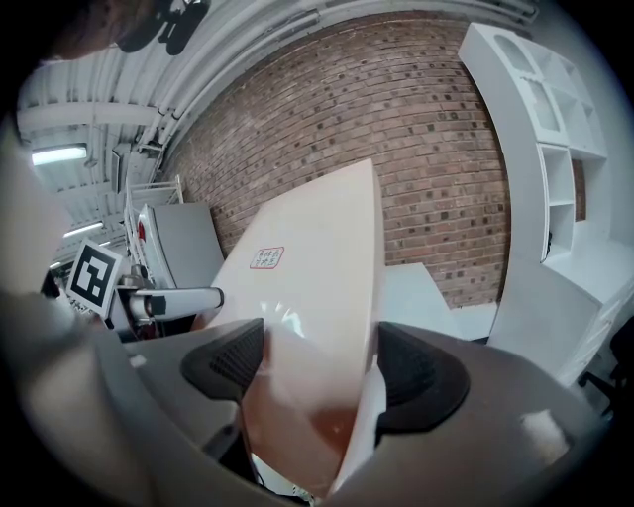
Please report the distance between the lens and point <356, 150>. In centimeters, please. 70.3 centimeters.
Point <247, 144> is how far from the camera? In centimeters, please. 92.0 centimeters.
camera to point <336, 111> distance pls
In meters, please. 0.668 meters.
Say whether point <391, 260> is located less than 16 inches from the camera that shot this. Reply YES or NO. NO.
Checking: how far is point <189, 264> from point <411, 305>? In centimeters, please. 139.1 centimeters.
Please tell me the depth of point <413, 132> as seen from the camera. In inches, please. 22.4 inches.
